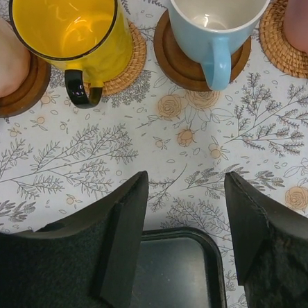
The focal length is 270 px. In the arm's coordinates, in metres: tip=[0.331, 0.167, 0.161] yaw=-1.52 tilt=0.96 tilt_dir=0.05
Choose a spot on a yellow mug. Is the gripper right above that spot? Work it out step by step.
Yellow mug: pixel (67, 24)
Spot straight below the gripper: (187, 174)
Error right in the image ≈ -0.129 m
Error up in the image ≈ 0.160 m
Image right, in the arm's axes = (cos(yaw), sin(yaw)) = (cos(-1.52), sin(-1.52)) = (0.051, -0.999)
Image up, in the arm's axes = (-sin(yaw), cos(yaw)) = (0.999, 0.051)
Move = error right * image right + error up * image up = -0.129 * (0.051, -0.999) + 0.160 * (0.999, 0.051) = (0.153, 0.137) m
Goal = tip + move = (0.331, 0.167) + (0.153, 0.137) = (0.484, 0.304) m
Distance to move = sqrt(0.153^2 + 0.137^2) = 0.205 m
Lined up (within 0.02 m)? 0.205 >= 0.02, so no
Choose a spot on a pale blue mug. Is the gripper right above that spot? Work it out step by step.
Pale blue mug: pixel (220, 3)
Spot straight below the gripper: (187, 174)
Error right in the image ≈ 0.033 m
Error up in the image ≈ 0.174 m
Image right, in the arm's axes = (cos(yaw), sin(yaw)) = (cos(-1.52), sin(-1.52)) = (0.051, -0.999)
Image up, in the arm's axes = (-sin(yaw), cos(yaw)) = (0.999, 0.051)
Move = error right * image right + error up * image up = 0.033 * (0.051, -0.999) + 0.174 * (0.999, 0.051) = (0.176, -0.024) m
Goal = tip + move = (0.331, 0.167) + (0.176, -0.024) = (0.507, 0.143) m
Distance to move = sqrt(0.176^2 + (-0.024)^2) = 0.178 m
Lined up (within 0.02 m)? 0.178 >= 0.02, so no
